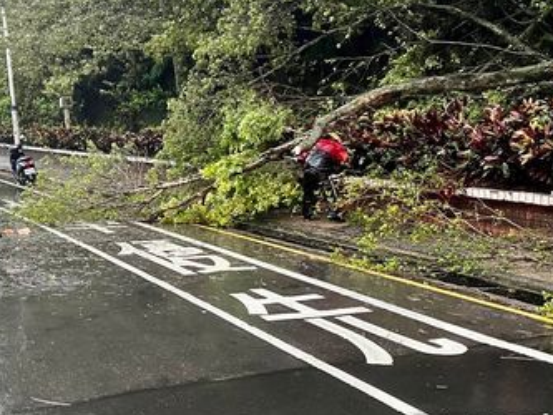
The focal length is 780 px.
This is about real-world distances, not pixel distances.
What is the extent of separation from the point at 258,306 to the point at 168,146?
23.6 feet

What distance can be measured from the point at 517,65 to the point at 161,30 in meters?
10.9

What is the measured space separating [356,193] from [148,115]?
1989 cm

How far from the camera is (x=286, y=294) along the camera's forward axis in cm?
777

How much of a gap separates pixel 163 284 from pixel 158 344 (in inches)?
86.7

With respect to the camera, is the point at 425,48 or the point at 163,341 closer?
the point at 163,341

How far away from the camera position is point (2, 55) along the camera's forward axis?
29.2 metres

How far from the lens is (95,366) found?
5599 millimetres

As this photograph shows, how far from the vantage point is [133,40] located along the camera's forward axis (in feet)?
72.3

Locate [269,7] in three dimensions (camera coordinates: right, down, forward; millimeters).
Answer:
(-127, -3842, 14972)

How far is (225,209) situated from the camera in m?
12.2

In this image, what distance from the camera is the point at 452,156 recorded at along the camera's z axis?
423 inches

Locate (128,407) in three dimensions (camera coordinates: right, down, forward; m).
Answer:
(-0.90, 1.22, 4.78)

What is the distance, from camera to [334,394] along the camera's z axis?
4.98 metres

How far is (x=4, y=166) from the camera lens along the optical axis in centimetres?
2718

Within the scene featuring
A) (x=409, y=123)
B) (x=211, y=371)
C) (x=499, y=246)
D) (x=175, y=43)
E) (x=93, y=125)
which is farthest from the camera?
(x=93, y=125)

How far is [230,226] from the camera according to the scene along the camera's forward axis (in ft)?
40.9

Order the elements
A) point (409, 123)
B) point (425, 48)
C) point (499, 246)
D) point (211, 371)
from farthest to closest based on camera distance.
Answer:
point (425, 48) > point (409, 123) > point (499, 246) > point (211, 371)

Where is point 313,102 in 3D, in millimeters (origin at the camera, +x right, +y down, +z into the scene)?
(633, -1841, 13710)

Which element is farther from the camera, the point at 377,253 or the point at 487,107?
the point at 487,107

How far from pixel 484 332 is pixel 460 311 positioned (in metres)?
0.69

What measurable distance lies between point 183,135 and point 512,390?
9.59 meters
